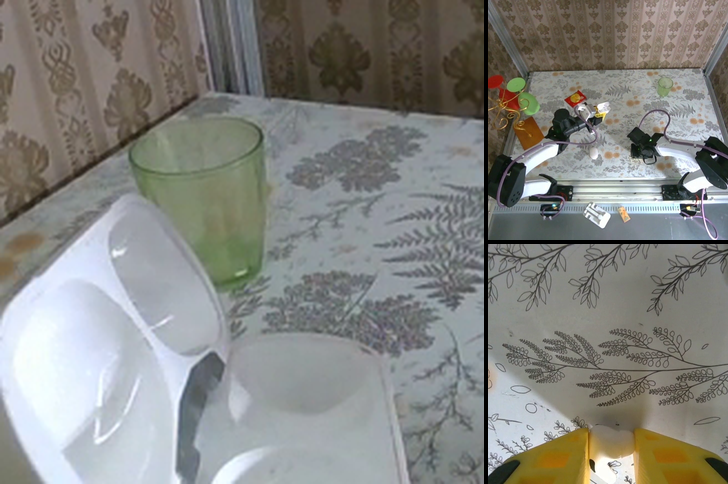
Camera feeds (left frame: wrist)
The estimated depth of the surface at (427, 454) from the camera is 40.7 cm.
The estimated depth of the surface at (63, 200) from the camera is 70.2 cm.
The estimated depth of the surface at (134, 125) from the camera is 81.3 cm.
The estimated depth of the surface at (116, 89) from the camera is 78.4 cm.
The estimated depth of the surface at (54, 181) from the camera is 73.7 cm.
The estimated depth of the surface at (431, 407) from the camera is 43.4 cm.
